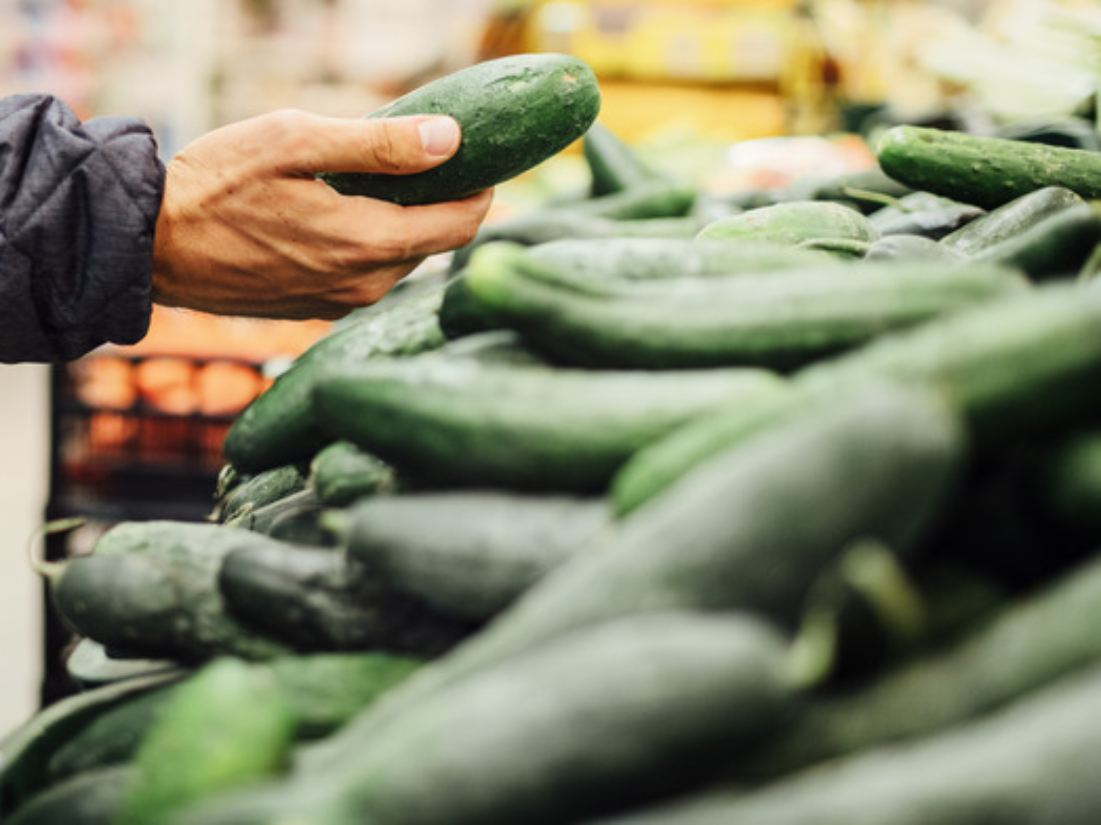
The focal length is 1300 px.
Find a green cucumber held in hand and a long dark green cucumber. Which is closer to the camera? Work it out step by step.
Green cucumber held in hand: at (489, 125), depth ~ 59.8 cm
Long dark green cucumber: at (731, 531), depth ~ 34.9 cm
Depths: 34.9 < 59.8
Closer to the camera: long dark green cucumber
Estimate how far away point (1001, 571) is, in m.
0.374
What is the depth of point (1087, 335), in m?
0.367
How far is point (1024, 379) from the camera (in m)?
0.364
